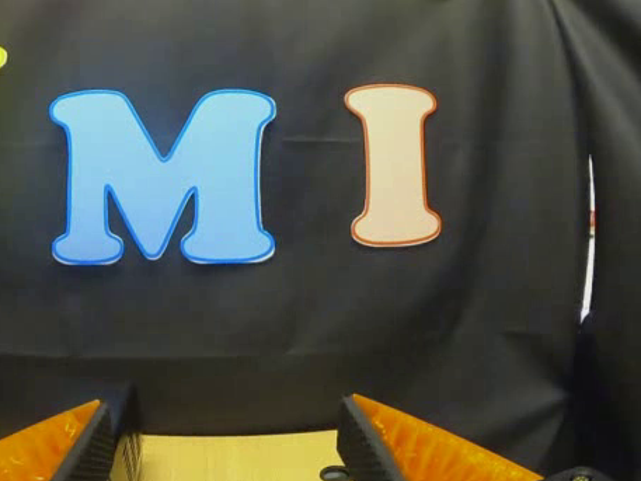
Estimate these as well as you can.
> From where this photo was taken, how far away is the spot at column 197, row 65? Tell me briefly.
25.0 inches from the camera.
> So how much further back is the spot at column 443, row 282 than the spot at column 90, row 167, then? Tell me briefly.
Estimated 7.6 inches.
> the depth at the spot at column 449, row 379? Tell me briefly.
Close to 31.8 inches.
> Between the spot at column 368, row 68 and the spot at column 124, row 41, what's closest to the camera? Tell me briefly.
the spot at column 124, row 41
> what is distance of the spot at column 174, row 23 to the camera
Tell me briefly.
Somewhere near 24.2 inches.
> dist the spot at column 443, row 282 to the spot at column 197, row 65? Tell me briefly.
Roughly 23.3 inches in a straight line.
